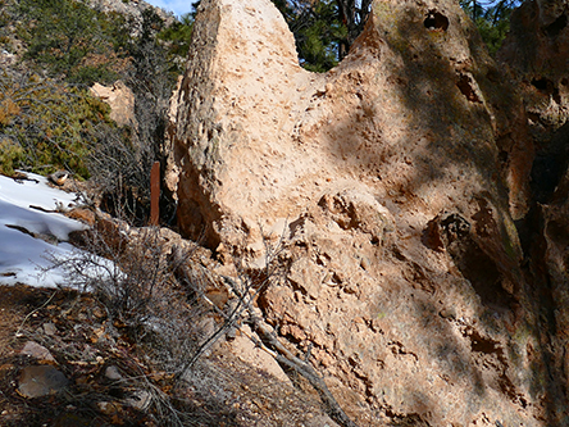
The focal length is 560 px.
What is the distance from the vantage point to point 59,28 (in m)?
21.0

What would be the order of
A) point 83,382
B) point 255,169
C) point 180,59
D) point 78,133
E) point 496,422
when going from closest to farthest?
point 83,382
point 496,422
point 255,169
point 78,133
point 180,59

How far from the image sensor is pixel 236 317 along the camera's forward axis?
3.43m

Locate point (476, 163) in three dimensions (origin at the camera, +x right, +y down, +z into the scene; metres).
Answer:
(1.38, -0.36, 3.84)

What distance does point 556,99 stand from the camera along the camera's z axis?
473 centimetres

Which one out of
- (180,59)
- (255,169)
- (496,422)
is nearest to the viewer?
(496,422)

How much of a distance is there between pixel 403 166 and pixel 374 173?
217mm

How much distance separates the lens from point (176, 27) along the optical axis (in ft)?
36.8

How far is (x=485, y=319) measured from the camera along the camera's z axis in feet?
11.6

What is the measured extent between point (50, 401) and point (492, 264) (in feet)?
8.66

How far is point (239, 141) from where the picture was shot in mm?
4082

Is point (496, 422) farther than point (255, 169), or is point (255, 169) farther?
point (255, 169)

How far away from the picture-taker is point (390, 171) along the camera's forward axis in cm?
394

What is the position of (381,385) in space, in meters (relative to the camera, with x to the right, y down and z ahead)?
(0.61, 1.07, 3.49)

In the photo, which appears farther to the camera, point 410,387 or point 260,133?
point 260,133

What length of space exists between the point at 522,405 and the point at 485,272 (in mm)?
873

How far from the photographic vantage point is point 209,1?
469 cm

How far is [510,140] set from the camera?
13.7ft

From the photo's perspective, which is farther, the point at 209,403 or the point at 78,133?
the point at 78,133

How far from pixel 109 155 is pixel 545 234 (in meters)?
5.53

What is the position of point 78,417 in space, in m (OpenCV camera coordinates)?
(-0.83, 0.83, 2.48)

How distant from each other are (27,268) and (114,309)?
899mm

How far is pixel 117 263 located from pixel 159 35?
29.8 ft
